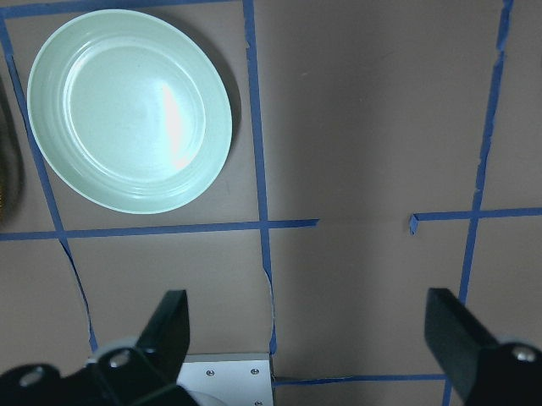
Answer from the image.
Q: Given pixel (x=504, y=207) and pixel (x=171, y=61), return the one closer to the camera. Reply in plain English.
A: Pixel (x=171, y=61).
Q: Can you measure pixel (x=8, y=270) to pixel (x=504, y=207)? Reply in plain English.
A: Straight line: 23.3in.
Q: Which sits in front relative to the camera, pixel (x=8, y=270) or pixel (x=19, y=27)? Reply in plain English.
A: I'd say pixel (x=19, y=27).
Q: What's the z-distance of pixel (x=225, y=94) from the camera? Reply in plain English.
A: Estimated at 14.9in.
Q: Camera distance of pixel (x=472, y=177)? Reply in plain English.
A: Approximately 16.9in.
